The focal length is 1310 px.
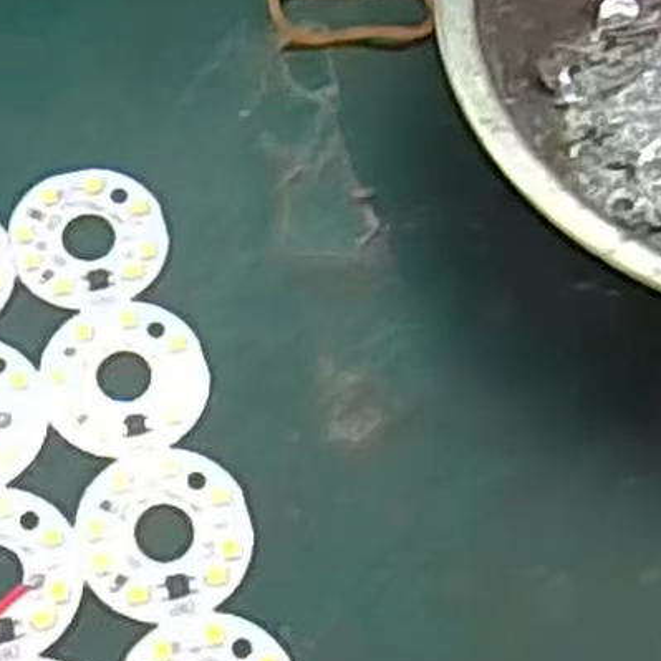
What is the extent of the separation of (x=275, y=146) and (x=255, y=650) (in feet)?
0.338

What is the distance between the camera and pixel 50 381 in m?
0.243

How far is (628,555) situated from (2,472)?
114 millimetres

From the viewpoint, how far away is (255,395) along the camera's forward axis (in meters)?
0.248

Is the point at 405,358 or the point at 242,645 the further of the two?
the point at 405,358

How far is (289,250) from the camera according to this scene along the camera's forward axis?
261 mm

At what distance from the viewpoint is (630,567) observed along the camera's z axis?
0.243 meters

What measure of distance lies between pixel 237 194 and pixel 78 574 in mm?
83

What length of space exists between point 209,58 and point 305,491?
98mm

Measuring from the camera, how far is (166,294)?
254 mm

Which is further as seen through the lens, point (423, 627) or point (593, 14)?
point (593, 14)

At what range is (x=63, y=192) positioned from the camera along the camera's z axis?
0.851ft

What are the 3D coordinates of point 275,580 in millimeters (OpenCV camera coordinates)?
(-10, 44, 234)

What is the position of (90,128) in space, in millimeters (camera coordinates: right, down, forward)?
(-50, -42, 268)

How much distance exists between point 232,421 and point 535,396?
2.30 inches

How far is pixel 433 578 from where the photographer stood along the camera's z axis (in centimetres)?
23.8

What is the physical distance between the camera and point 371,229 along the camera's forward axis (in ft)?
0.872

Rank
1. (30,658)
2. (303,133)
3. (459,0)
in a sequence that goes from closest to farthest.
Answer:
(30,658) → (459,0) → (303,133)

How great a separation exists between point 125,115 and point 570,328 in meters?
0.100

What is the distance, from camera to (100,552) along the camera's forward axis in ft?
0.757

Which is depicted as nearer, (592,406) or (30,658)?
(30,658)

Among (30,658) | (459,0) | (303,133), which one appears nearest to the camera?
(30,658)

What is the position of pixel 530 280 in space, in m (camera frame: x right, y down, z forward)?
(0.040, -0.010, 0.266)
